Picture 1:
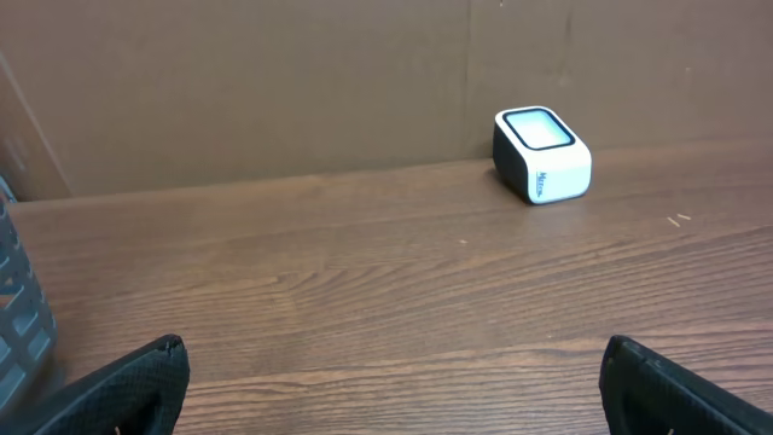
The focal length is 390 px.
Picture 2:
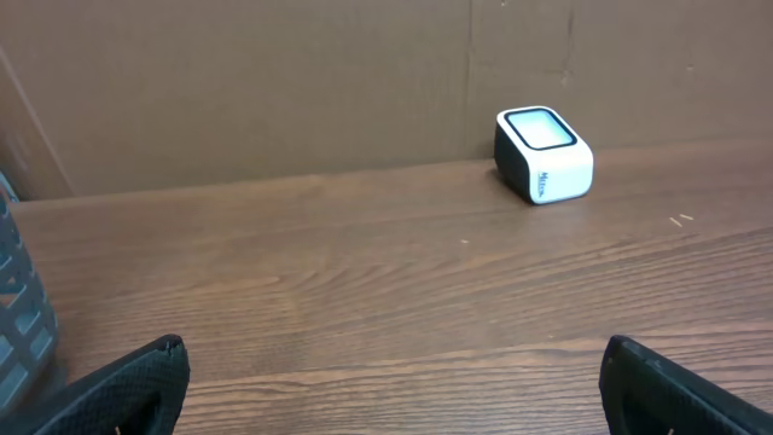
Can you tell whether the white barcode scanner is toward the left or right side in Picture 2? right
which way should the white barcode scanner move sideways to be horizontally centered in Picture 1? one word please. left
